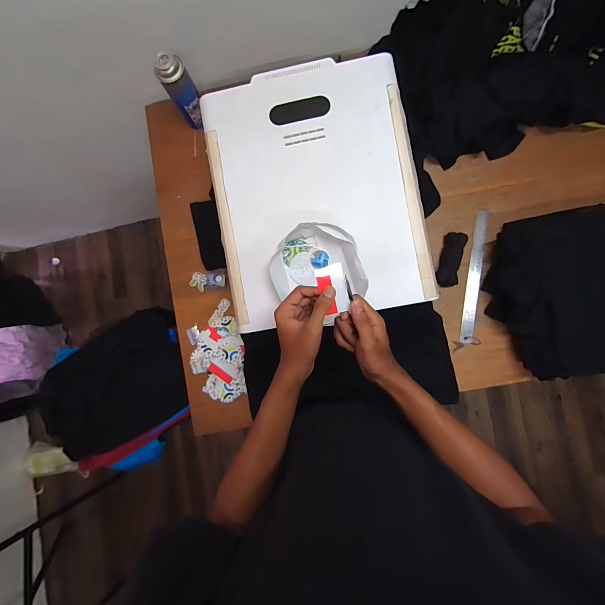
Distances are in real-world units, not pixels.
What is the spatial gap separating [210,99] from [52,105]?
1.249 meters

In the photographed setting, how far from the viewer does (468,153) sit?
72.9 cm

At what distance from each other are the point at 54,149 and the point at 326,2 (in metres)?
1.365

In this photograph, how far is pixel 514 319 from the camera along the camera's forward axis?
0.683m

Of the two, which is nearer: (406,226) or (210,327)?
(406,226)

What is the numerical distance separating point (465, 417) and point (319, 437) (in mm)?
1354

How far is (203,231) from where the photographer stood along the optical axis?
0.774 metres

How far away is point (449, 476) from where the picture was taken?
37.6 cm

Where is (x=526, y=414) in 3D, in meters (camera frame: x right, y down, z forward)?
(1.098, 0.549, 1.453)

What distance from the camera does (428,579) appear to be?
352mm

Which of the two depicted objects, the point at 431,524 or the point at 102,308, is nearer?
the point at 431,524

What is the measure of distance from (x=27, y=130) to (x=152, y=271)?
76.4 cm

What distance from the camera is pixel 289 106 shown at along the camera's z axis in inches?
23.67

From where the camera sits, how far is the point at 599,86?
2.256 ft

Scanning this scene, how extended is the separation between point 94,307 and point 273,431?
1.630 m

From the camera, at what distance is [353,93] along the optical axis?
58.7cm

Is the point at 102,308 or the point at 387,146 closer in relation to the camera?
the point at 387,146

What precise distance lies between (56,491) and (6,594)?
1.298ft

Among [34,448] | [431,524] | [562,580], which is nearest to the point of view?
[562,580]

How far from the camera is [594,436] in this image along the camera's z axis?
144.3cm

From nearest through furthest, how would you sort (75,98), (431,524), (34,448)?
1. (431,524)
2. (75,98)
3. (34,448)

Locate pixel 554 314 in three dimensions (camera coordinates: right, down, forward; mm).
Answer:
(534, 26, 628)

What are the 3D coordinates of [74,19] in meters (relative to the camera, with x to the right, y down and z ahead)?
(-0.972, -1.203, 1.262)
